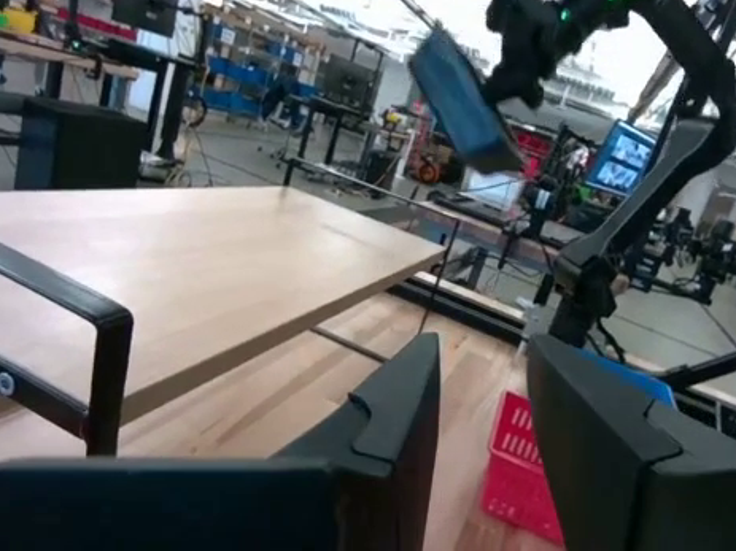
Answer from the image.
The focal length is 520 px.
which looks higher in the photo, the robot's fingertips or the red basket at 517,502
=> the robot's fingertips
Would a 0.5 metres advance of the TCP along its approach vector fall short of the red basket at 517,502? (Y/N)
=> N
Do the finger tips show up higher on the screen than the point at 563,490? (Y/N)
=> Y
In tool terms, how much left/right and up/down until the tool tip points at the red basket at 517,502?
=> 0.043 metres to the right / 0.242 metres down
